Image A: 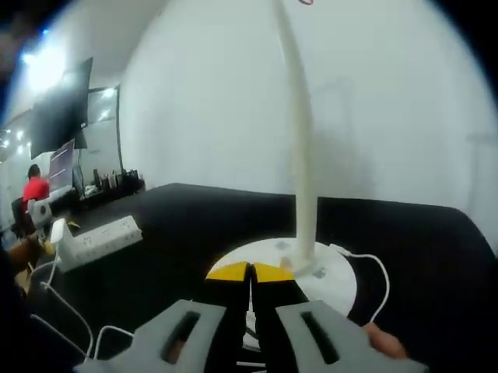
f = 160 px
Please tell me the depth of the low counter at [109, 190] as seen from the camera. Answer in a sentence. From where the picture was taken, the low counter at [109, 190] is about 97.9cm away.
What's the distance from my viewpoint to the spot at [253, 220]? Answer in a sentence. The distance from the camera to the spot at [253, 220] is 29.8cm.
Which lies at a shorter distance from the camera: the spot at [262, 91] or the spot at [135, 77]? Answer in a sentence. From the camera's viewpoint, the closer of the spot at [262, 91] and the spot at [135, 77] is the spot at [262, 91].
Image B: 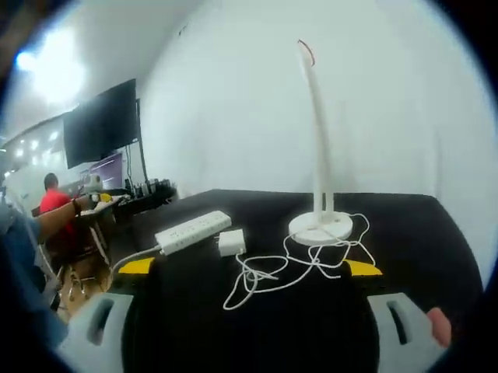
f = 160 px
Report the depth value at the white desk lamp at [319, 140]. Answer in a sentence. Seen from the camera, the white desk lamp at [319, 140] lies at a depth of 29.6cm.
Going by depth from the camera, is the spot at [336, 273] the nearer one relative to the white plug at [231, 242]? Yes.
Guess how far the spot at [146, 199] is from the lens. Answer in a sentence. Along the camera's viewing axis, the spot at [146, 199] is 130.3cm out.
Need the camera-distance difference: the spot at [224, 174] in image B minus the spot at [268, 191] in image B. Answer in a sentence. The additional distance from the camera to the spot at [224, 174] in image B, beyond the spot at [268, 191] in image B, is 22.3cm.
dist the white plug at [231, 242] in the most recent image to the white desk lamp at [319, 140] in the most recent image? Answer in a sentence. From the white plug at [231, 242] in the most recent image to the white desk lamp at [319, 140] in the most recent image it is 26.3cm.
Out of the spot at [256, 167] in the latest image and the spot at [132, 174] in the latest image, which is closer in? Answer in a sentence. Comparing the spot at [256, 167] in the latest image with the spot at [132, 174] in the latest image, the nearer to the camera is the spot at [256, 167] in the latest image.
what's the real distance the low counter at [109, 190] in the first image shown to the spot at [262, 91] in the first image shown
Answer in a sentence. Going straight from the low counter at [109, 190] in the first image shown to the spot at [262, 91] in the first image shown covers 135.9cm.
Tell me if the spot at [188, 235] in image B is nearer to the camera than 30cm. No.
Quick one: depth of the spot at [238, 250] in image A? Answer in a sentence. The spot at [238, 250] in image A is at a depth of 18.9cm.
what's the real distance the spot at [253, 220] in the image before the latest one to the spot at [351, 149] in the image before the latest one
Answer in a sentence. The spot at [253, 220] in the image before the latest one and the spot at [351, 149] in the image before the latest one are 26.1cm apart.
